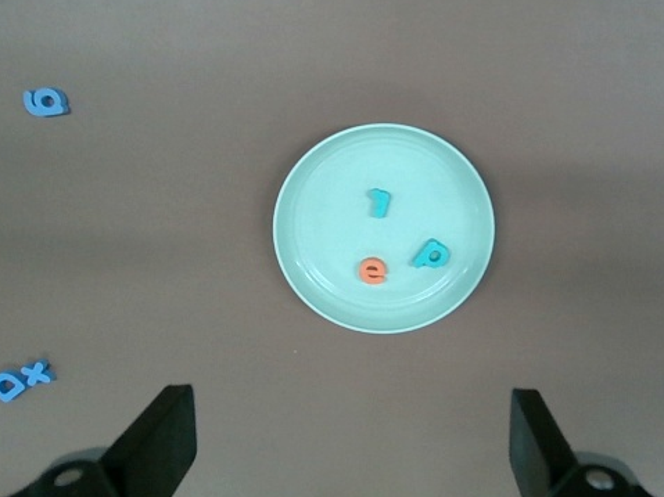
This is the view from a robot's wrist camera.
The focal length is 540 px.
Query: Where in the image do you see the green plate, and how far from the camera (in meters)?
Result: <383, 229>, 0.50m
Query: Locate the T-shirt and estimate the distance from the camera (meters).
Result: no T-shirt in view
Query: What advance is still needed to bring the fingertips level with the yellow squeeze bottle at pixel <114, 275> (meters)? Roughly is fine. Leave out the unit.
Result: not found
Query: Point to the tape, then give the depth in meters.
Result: no tape in view
